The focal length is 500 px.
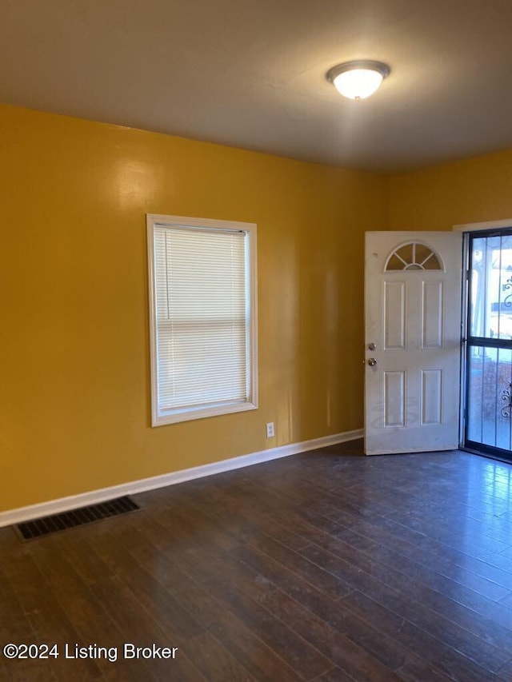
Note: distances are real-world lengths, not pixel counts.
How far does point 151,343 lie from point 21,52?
195 centimetres

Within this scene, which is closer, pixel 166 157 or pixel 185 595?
pixel 185 595

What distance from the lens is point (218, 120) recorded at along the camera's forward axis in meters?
3.39

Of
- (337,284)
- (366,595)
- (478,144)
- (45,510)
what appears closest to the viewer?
(366,595)

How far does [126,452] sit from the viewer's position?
3666 millimetres

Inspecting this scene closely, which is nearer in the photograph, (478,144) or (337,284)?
(478,144)

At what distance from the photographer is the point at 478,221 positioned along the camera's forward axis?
4.40 meters

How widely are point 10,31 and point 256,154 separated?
88.8 inches

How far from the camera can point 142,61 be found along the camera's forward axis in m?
2.52

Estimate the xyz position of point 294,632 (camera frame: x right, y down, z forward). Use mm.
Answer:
(166, 1272, 2188)

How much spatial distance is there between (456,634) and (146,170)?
3335mm

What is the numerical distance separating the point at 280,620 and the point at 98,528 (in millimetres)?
1421

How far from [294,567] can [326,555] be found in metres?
0.23

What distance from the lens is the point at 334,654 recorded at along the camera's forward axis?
2.05 meters

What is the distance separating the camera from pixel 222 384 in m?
4.18

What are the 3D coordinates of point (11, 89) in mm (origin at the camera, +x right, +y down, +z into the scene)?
(-1381, -1424, 2830)

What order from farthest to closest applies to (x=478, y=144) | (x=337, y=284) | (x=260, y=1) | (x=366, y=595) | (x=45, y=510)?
(x=337, y=284) > (x=478, y=144) > (x=45, y=510) > (x=366, y=595) > (x=260, y=1)

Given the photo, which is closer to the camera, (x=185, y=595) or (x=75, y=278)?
(x=185, y=595)

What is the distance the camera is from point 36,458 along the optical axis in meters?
3.29

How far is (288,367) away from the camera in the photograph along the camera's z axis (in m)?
4.54

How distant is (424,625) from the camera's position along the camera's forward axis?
7.29ft

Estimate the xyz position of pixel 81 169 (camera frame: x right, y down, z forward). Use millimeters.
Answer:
(-1168, -1149, 3348)

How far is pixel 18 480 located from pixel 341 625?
7.19 ft
